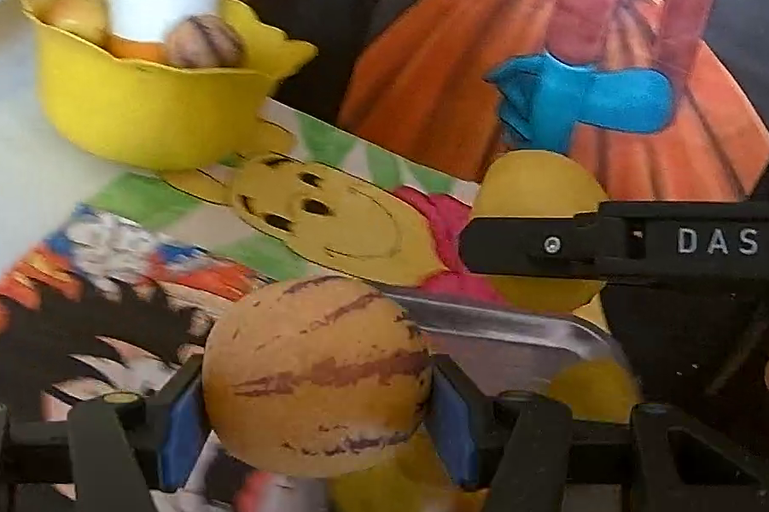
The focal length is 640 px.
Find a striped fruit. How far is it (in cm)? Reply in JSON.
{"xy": [315, 369], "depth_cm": 11.6}
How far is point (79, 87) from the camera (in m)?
0.38
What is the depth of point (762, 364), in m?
0.76
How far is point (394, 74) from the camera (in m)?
0.78
